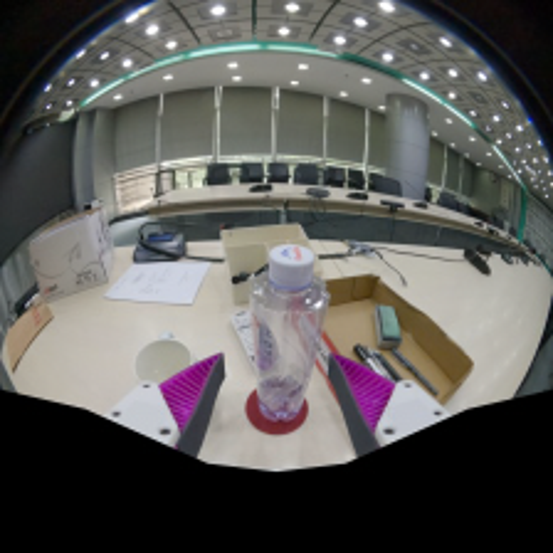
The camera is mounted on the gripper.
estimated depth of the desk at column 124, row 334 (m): 0.360
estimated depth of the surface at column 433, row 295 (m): 0.528
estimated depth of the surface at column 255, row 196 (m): 1.700
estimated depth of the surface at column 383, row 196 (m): 2.375
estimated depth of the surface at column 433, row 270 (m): 0.668
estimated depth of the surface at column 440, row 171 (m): 5.243
